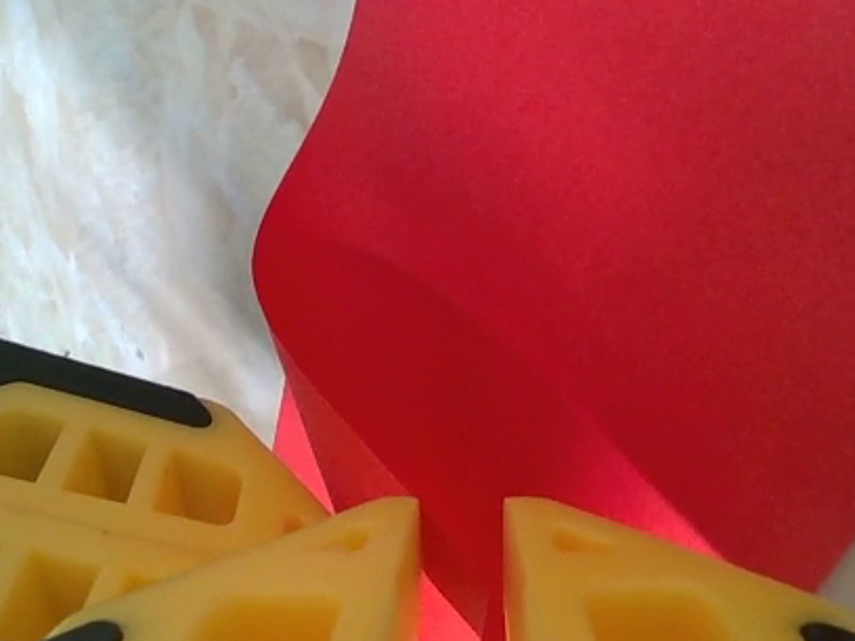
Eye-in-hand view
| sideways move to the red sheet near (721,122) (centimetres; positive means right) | +2.7 |
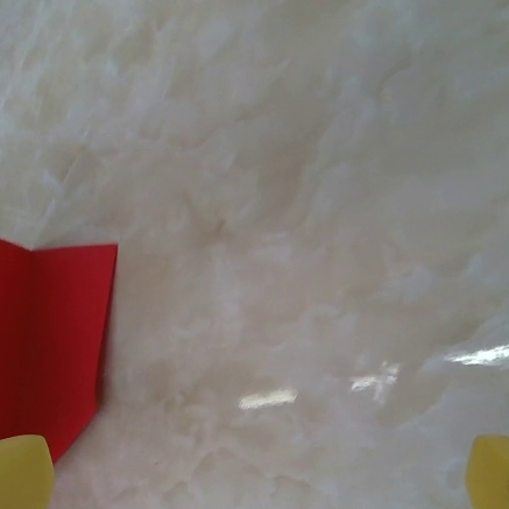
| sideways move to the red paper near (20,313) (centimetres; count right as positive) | -15.0 |
